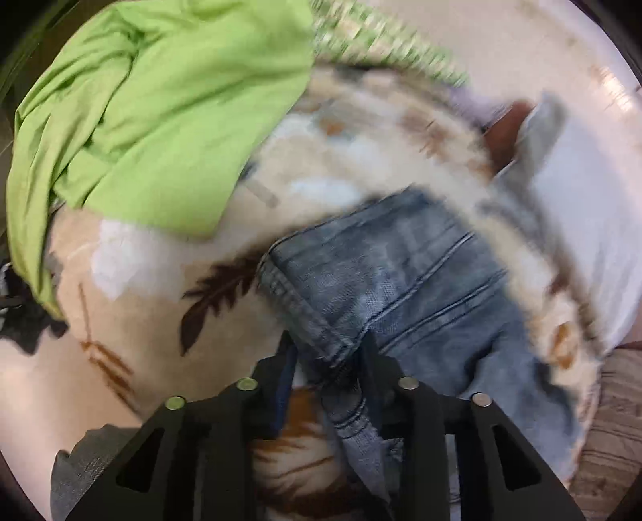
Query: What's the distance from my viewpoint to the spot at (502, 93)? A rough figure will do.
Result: Around 18 inches.
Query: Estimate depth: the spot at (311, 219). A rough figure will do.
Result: I'd say 9 inches.
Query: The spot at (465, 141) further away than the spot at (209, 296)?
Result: yes
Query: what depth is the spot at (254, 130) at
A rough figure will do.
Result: Approximately 9 inches.
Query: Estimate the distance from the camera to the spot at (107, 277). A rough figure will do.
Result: About 6 inches from the camera.
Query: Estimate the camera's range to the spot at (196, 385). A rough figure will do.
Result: Depth: 6 inches.
